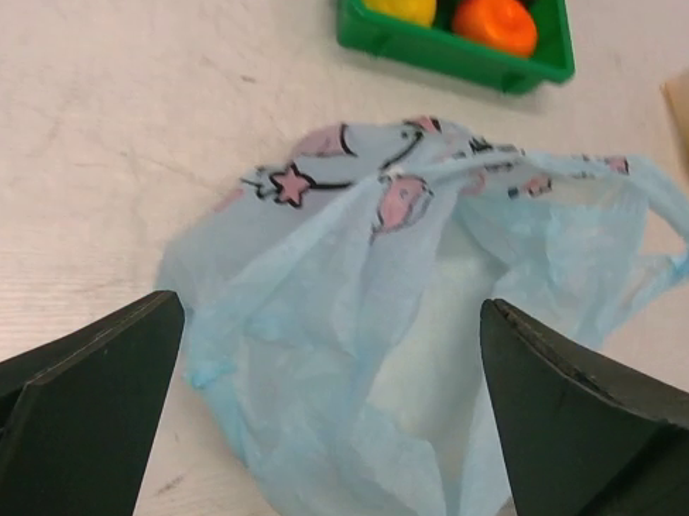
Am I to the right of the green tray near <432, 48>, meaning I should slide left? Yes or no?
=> no
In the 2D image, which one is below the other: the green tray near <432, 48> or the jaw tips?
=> the jaw tips
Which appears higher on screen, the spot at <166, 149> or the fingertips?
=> the spot at <166, 149>
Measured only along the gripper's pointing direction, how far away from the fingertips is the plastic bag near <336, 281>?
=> 3.6 inches
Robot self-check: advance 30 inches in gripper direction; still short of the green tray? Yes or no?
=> no
